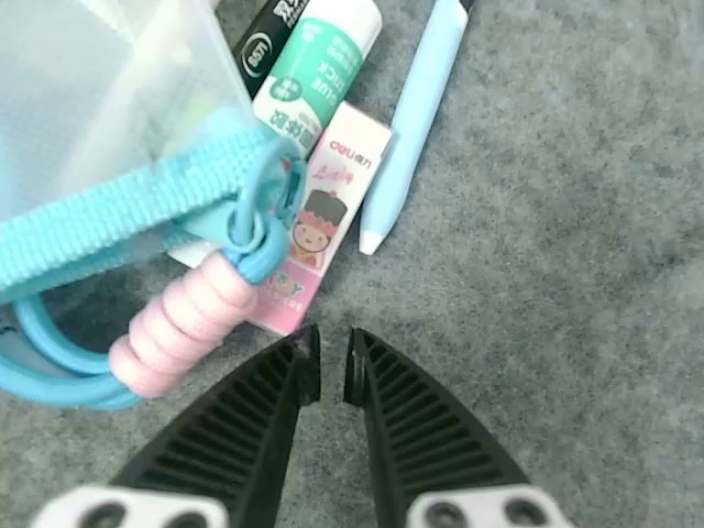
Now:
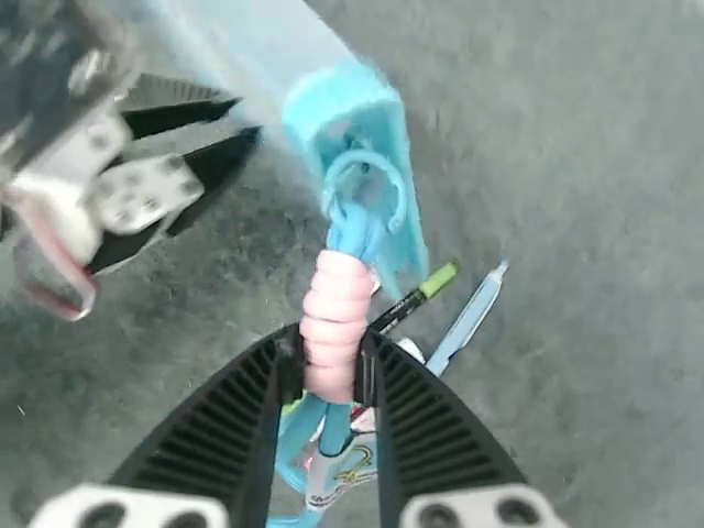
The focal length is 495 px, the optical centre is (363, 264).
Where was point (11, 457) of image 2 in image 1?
out of view
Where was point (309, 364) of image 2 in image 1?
moved
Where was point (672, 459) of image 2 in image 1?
out of view
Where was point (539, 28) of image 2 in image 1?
out of view
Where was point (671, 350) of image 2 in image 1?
out of view
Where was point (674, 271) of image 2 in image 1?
out of view
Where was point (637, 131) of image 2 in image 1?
out of view
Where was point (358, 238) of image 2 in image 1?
moved
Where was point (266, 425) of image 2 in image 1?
on the gripper
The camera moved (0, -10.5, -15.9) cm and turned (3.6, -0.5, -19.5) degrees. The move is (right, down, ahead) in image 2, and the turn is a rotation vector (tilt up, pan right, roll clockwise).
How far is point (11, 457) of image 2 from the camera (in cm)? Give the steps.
Same point in image 1: out of view, so can't triangulate
Depth ≈ 26.8 cm
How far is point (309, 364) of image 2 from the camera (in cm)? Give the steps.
Same point in image 1: it moved, so can't triangulate
Depth ≈ 11.9 cm
